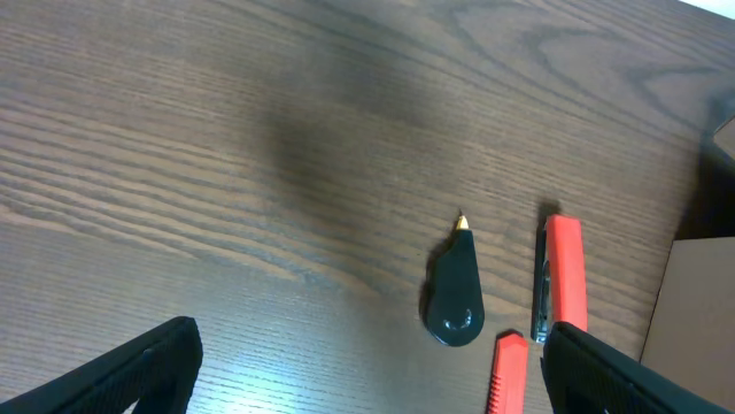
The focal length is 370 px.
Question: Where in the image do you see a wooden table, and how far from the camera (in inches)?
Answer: 230,137, 11.4 in

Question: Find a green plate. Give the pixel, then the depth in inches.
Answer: I don't see the green plate anywhere in the frame.

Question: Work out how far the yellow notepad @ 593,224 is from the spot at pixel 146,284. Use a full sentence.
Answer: I don't see the yellow notepad anywhere in the frame.

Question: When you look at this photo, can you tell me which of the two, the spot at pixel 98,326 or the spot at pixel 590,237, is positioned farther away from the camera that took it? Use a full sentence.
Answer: Between the spot at pixel 98,326 and the spot at pixel 590,237, the one lying at greater depth is the spot at pixel 590,237.

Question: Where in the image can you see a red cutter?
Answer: 508,377

